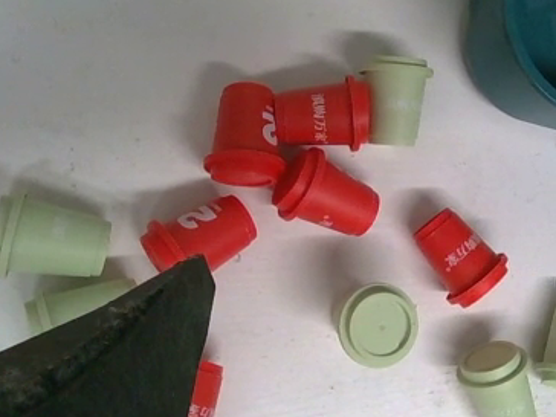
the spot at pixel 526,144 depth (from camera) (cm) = 31.7
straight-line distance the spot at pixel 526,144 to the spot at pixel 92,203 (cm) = 22.6
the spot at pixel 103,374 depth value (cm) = 9.3
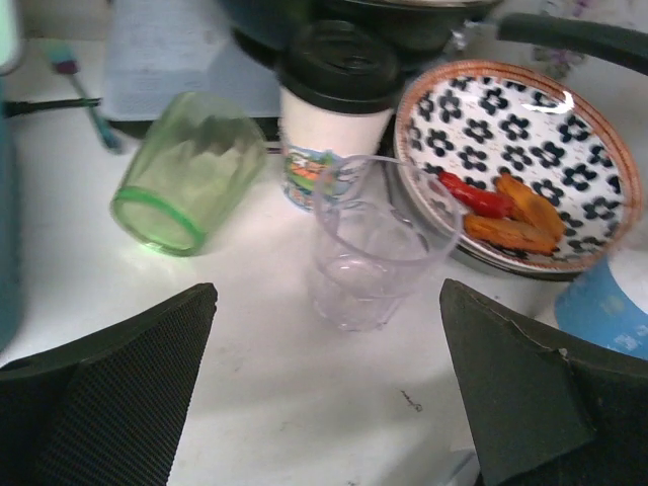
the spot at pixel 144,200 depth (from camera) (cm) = 23.5
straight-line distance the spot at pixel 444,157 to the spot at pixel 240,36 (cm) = 22.9
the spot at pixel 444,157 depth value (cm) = 33.9
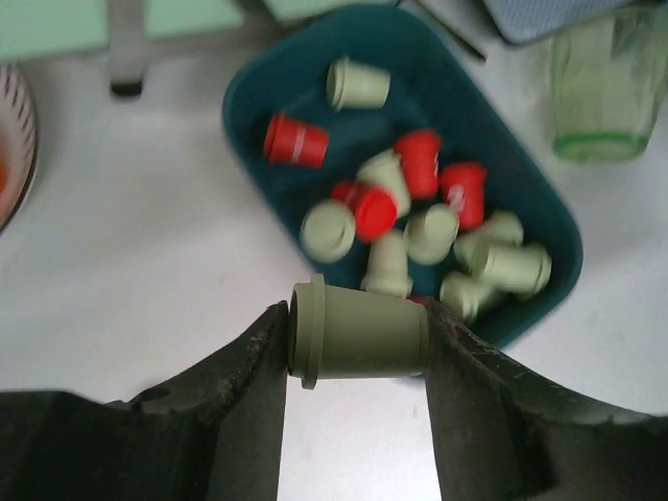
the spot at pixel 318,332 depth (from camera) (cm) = 12.6
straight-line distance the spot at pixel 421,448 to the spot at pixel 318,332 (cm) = 22.0
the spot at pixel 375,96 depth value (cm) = 31.0
